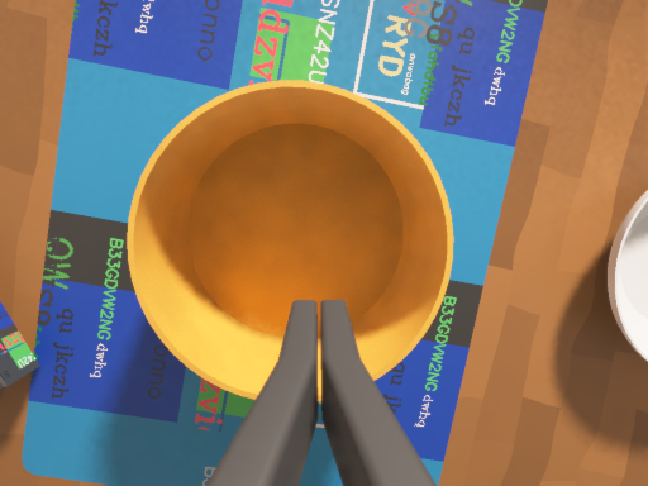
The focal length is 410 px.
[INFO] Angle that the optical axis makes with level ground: 83°
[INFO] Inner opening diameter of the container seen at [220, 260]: 4.4 inches
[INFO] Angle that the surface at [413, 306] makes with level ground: 89°
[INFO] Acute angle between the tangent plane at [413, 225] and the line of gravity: 2°
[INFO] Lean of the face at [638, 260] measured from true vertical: 90°
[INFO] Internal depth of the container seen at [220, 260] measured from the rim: 2.4 inches
